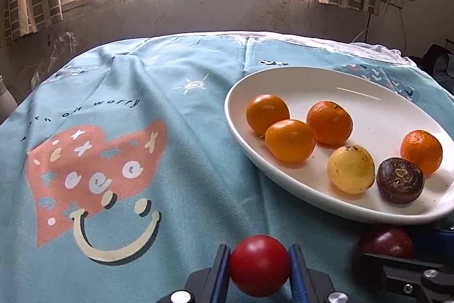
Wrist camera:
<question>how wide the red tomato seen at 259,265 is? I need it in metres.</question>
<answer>Probably around 0.028 m.</answer>
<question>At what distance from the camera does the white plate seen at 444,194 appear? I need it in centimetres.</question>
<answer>Around 18.1 cm.</answer>
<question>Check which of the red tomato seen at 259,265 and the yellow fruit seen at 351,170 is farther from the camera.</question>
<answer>The yellow fruit, by depth.</answer>
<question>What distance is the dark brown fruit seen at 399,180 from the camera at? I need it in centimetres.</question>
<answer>Depth: 17.2 cm.</answer>
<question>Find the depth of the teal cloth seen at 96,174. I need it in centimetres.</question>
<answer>I'd say 17.4 cm.</answer>
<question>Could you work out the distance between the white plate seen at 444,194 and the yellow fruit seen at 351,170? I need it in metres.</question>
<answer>Estimated: 0.110 m.</answer>
